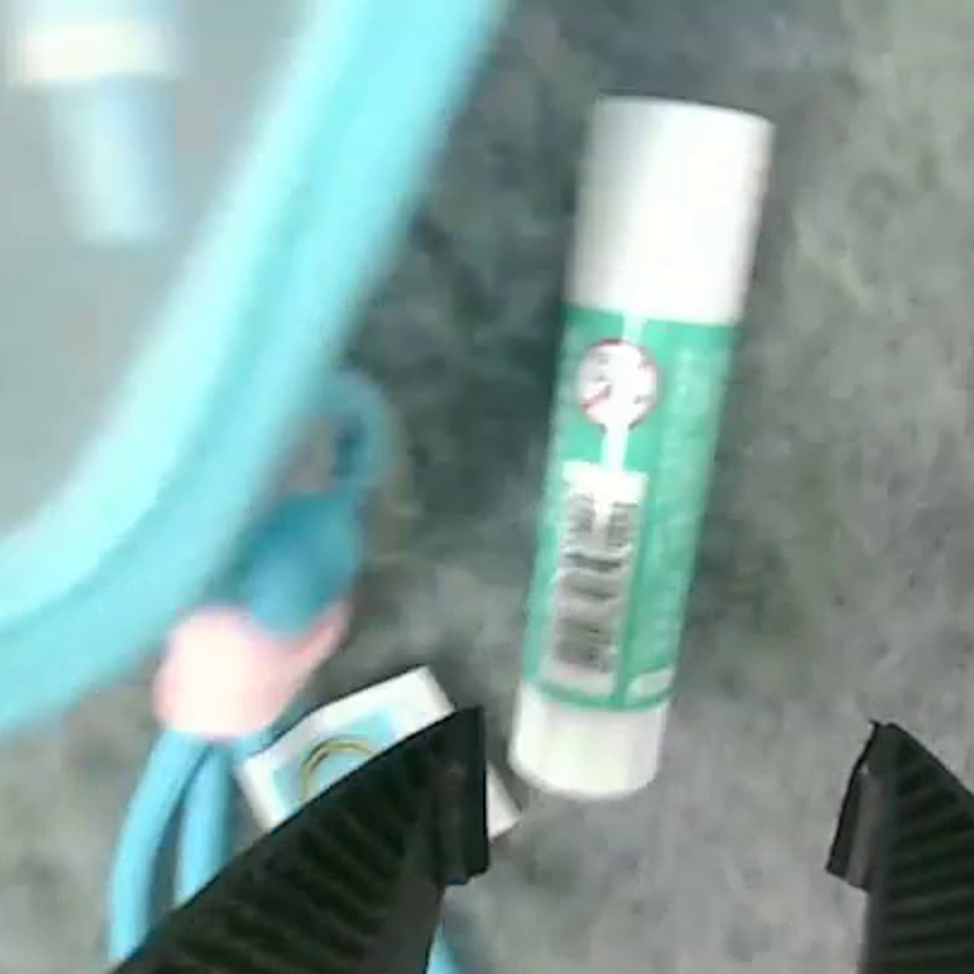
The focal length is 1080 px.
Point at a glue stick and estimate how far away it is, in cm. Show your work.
Location: (638, 566)
Edges: (570, 797), (685, 104)
Span in pixels = sqrt((685 - 570)**2 + (797 - 104)**2) = 702 px
Physical span ~ 8.4 cm
Distance = focal length * physical span / span in pixels = 1080 * 8.4 / 702 = 12.9 cm
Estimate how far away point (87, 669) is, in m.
0.085
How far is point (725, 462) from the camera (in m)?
0.146
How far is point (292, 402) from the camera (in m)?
0.084
